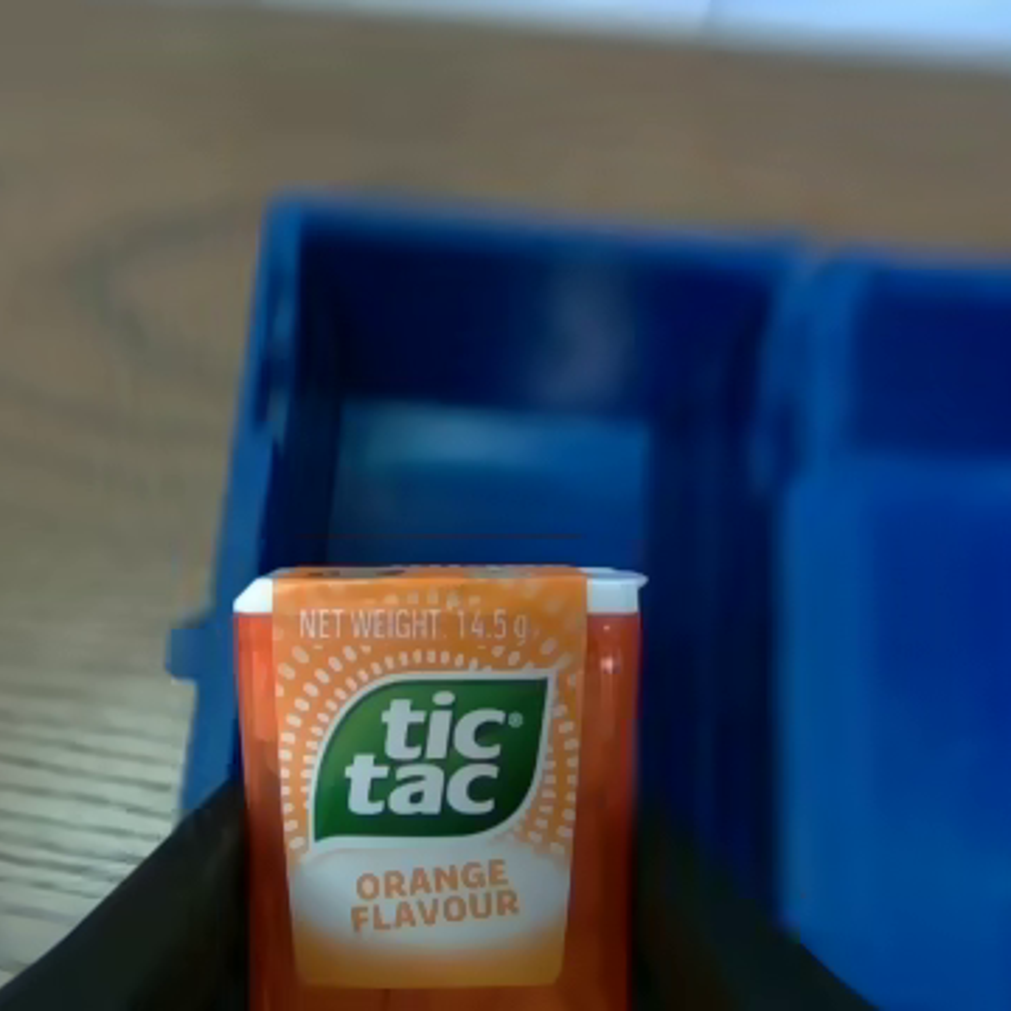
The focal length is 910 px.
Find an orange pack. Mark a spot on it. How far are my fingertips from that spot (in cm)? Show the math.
Where the fingertips would meet: at (423, 845), depth ≈ 9.6 cm
Orange pack: at (436, 678), depth ≈ 7.0 cm
Ahead = object depth - fingertip depth = 7.0 - 9.6 = -2.6 cm
Right of the fingertips ≈ 0.1 cm
Down from the fingertips ≈ -2.3 cm
Total distance = √(ahead² + right² + down²) = √((-2.6)² + 0.1² + (-2.3)²) = 3.5 cm
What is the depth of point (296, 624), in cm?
7.0
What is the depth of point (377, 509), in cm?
22.9
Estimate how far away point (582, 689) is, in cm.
7.1
